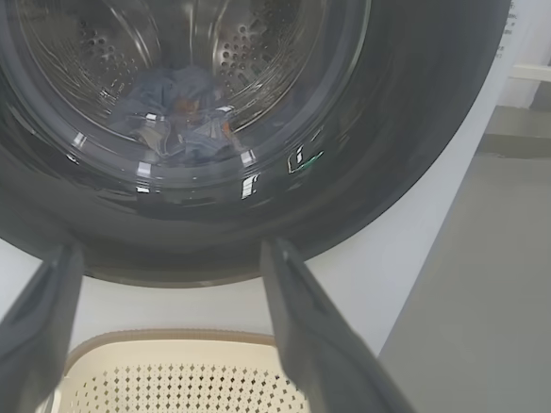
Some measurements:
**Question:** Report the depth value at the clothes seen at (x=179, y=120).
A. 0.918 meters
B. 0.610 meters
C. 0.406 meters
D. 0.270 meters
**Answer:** C

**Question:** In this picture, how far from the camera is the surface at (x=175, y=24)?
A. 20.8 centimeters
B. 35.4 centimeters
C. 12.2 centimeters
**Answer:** B

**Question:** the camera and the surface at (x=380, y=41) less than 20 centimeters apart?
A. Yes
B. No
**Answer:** B

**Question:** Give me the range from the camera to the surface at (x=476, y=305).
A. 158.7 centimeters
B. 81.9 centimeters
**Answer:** B

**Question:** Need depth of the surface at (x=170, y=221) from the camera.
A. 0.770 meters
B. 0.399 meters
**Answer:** B

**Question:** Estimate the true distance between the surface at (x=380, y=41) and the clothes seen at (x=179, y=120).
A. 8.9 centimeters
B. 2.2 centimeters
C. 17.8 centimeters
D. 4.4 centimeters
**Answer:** C

